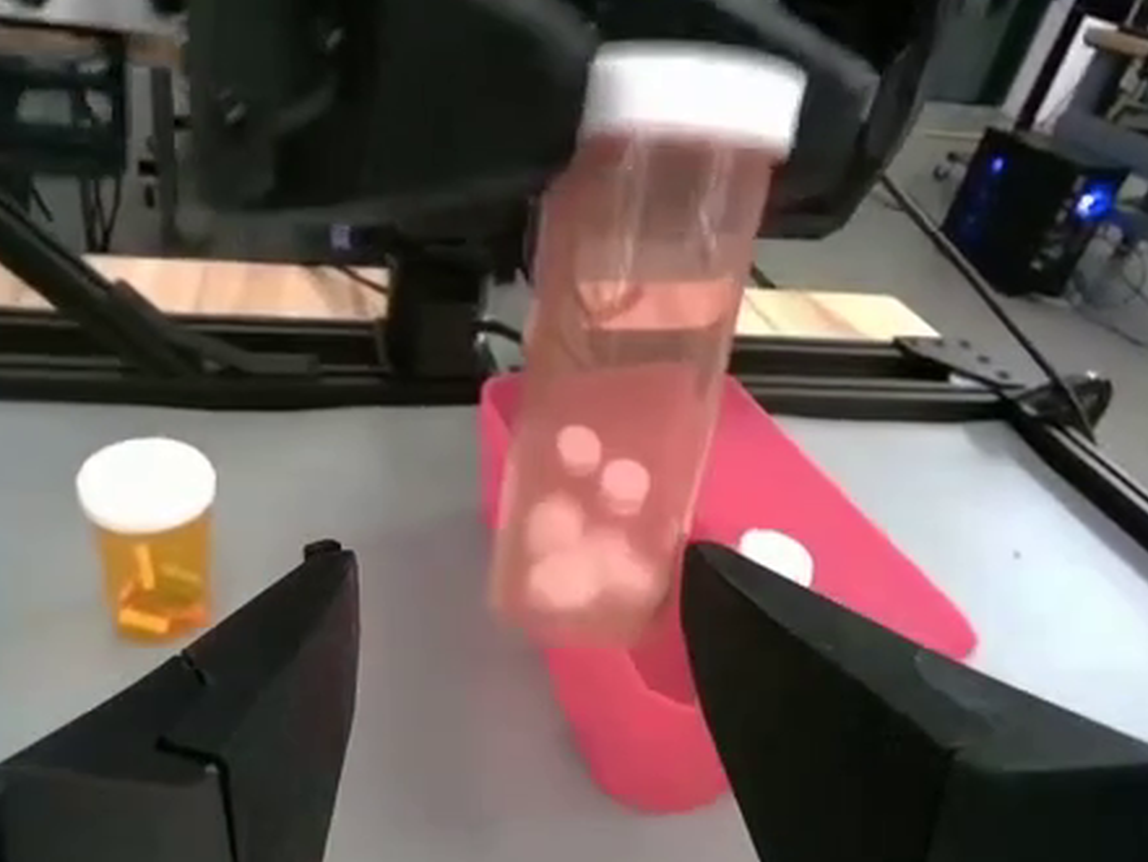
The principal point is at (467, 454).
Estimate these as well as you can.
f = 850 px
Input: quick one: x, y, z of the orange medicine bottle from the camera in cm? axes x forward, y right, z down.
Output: (28.7, -10.5, 3.1)
